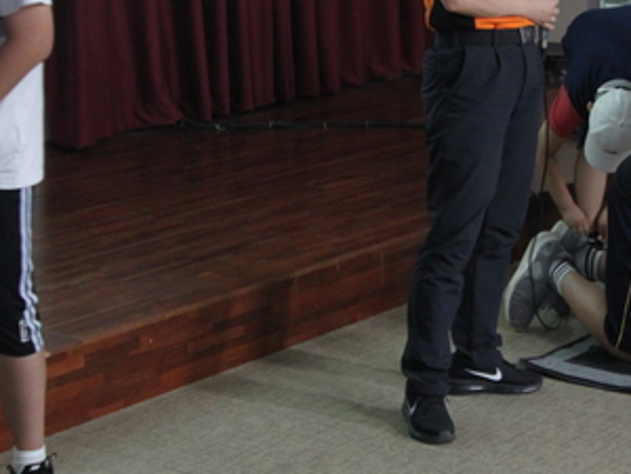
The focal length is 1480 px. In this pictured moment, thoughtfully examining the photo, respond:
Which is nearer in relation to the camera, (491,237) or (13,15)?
(13,15)

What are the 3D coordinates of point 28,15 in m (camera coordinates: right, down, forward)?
(-0.43, -0.33, 2.29)

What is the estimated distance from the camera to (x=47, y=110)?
192 inches

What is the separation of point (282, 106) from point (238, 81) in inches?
9.4

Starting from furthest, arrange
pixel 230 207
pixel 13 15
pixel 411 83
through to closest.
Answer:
pixel 411 83 → pixel 230 207 → pixel 13 15

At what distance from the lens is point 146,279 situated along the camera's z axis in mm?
3436

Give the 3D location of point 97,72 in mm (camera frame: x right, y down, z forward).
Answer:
(-702, -532, 4883)

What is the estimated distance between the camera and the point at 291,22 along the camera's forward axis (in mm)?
5646

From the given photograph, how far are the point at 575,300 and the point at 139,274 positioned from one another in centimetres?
102

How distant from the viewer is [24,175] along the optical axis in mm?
2388

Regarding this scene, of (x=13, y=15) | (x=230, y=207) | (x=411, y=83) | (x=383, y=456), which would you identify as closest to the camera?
(x=13, y=15)

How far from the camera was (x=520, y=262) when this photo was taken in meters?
3.91

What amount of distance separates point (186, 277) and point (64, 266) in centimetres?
31

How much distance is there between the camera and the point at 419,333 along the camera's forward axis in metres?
2.93

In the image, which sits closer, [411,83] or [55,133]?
[55,133]

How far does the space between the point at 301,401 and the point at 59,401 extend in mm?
507

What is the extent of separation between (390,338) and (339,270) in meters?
0.20

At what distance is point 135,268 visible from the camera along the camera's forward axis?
3.52 metres

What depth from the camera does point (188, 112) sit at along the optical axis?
5.29m

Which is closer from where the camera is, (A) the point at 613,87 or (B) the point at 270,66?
(A) the point at 613,87

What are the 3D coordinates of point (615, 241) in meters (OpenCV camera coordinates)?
(0.67, 0.01, 3.26)

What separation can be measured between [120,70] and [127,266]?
1620mm

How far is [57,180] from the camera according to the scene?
14.7ft
